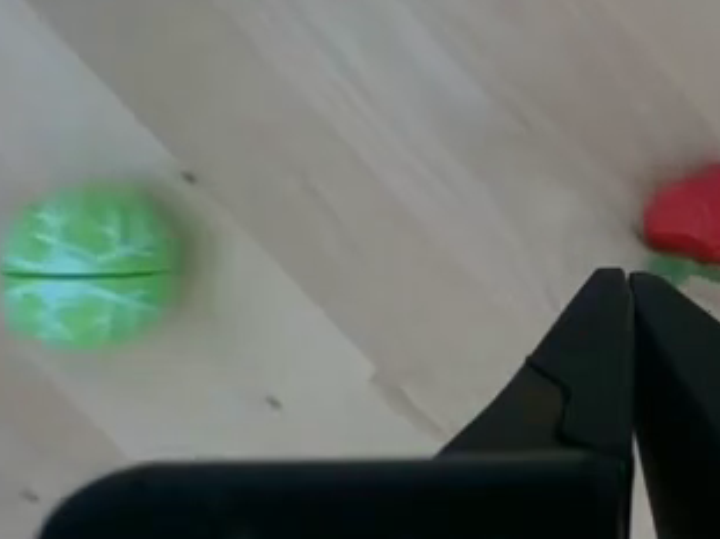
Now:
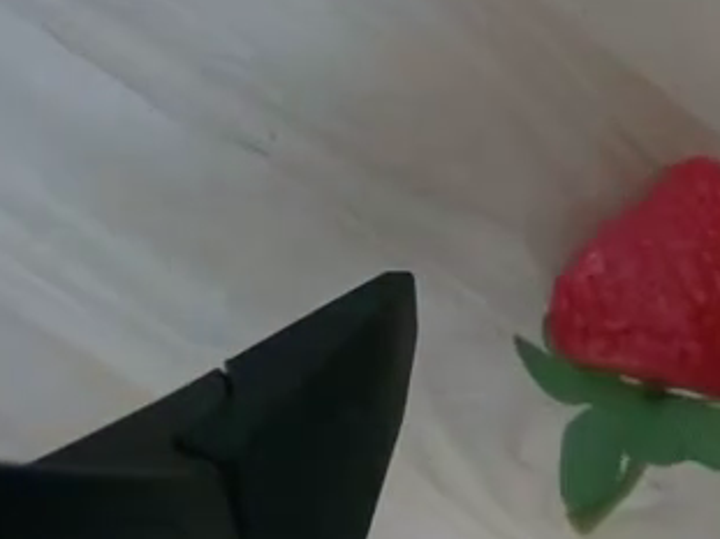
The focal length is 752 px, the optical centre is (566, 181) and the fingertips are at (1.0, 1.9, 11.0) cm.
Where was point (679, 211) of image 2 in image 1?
[711, 184]
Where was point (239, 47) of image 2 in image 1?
[531, 73]
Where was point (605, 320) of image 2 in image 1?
[673, 226]
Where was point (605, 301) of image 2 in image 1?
[673, 218]
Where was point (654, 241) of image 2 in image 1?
[700, 188]
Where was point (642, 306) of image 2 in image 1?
[691, 214]
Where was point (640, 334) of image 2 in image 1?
[687, 226]
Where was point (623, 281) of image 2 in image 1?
[683, 210]
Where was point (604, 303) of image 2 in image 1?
[673, 218]
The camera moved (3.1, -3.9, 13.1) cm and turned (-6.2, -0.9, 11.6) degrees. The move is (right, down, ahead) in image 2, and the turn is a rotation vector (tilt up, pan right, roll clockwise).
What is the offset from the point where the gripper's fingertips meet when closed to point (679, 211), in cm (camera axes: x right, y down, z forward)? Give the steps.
Same point in image 1: (711, 184)
Lens distortion: small
Corrected for the turn = (711, 184) rotated by (6.2, 0.9, -11.6) degrees = (714, 72)
Disparity in y = 72 - 211 = -139 px
Pixels from centre = 72 - 181 = -109 px
Depth = (focal length * move down - pixels from centre * move ahead) / disparity = (752 * (-3.9) - (-109) * 13.1) / (-139) = (-2932.8 - (-1427.9)) / (-139) = -1504.9 / (-139) = 10.8 cm
Right of the camera = (x - centre x) * depth / focal length = (679 - 566) * 10.8 / 752 = 1.6 cm
Down from the camera = (y - centre y) * depth / focal length = (211 - 181) * 10.8 / 752 = 0.4 cm
Offset = (right, down, depth) - fingertips = (1.6, 0.4, 10.8) - (1.0, 1.9, 11.0) = (0.6, -1.5, -0.2) cm
If I closed now, would that point be between the fingertips? maybe
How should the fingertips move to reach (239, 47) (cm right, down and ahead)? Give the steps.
Same point in image 1: (531, 73)
Lens distortion: small
Corrected for the turn = (531, 73) rotated by (6.2, 0.9, -11.6) degrees = (512, -3)
Disparity in x = 512 - 239 = 273 px
Pixels from centre = 512 - 566 = -54 px
Depth = (focal length * move right - pixels from centre * move ahead) / disparity = (752 * 3.1 - (-54) * 13.1) / 273 = (2331.2 - (-707.4)) / 273 = 3038.6 / 273 = 11.1 cm
Right of the camera = (x - centre x) * depth / focal length = (239 - 566) * 11.1 / 752 = -4.8 cm
Down from the camera = (y - centre y) * depth / focal length = (47 - 181) * 11.1 / 752 = -2.0 cm
Offset = (right, down, depth) - fingertips = (-4.8, -2.0, 11.1) - (1.0, 1.9, 11.0) = (-5.8, -3.9, 0.1) cm
If I closed now, would that point be between the fingertips? no
